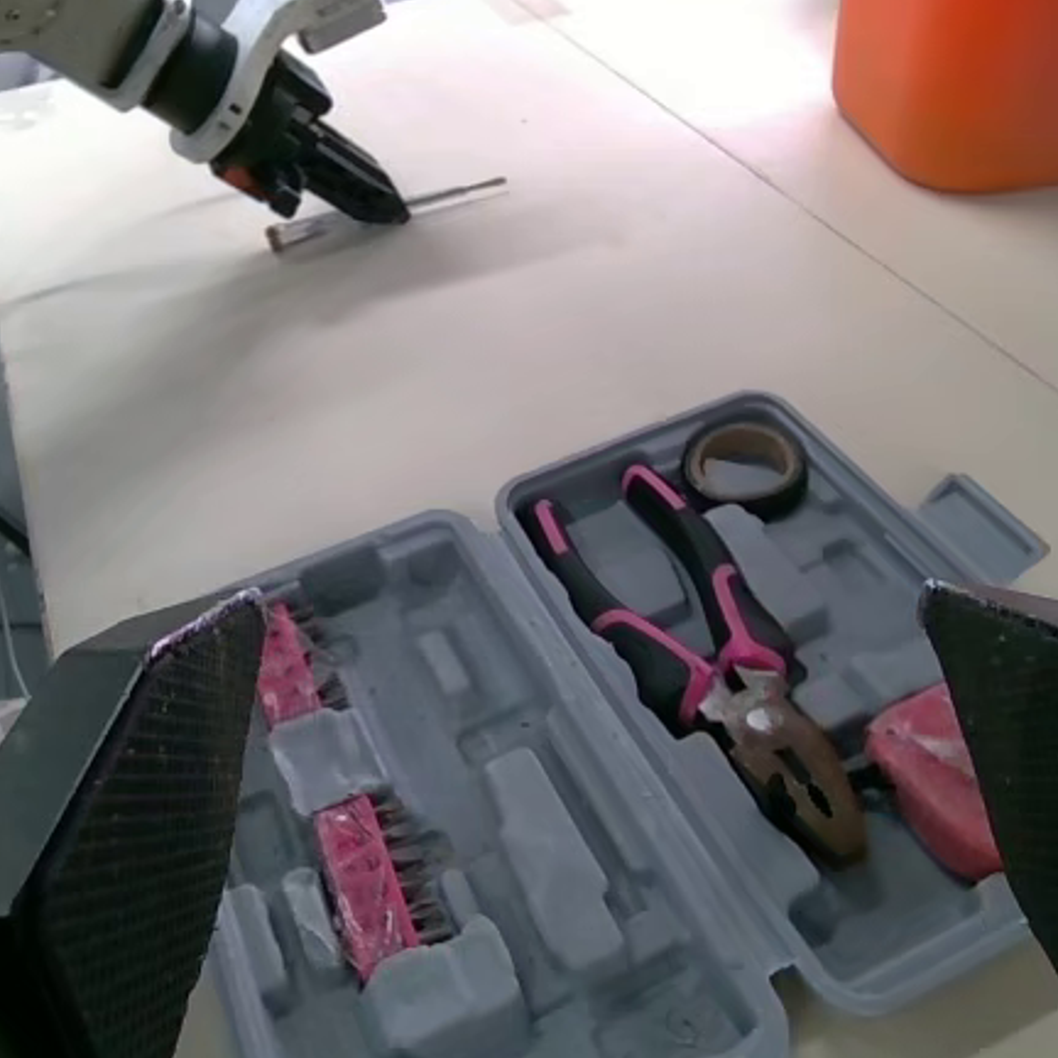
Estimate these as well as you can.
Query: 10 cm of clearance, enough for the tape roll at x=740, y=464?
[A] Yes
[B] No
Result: [A] Yes
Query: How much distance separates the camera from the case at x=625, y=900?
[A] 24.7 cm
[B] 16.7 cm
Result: [A] 24.7 cm
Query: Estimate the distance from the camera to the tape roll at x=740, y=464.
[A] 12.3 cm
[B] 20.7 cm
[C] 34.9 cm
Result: [C] 34.9 cm
